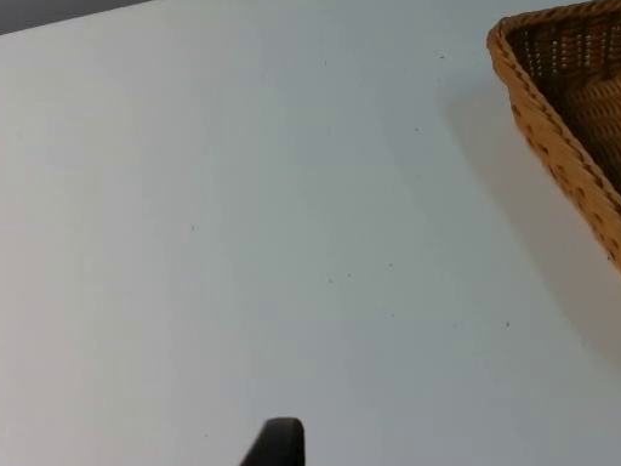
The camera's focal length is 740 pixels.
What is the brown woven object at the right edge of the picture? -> A wicker basket
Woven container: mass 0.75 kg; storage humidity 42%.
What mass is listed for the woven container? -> 0.75 kg
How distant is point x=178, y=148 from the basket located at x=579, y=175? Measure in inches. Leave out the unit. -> 12.0
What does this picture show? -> A mostly bare white surface with part of a brown woven basket at the right and a dark gripper tip at the bottom edge.
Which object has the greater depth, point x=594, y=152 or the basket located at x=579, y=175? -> point x=594, y=152
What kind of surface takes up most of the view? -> It is a plain, pale surface with a few small dark specks.
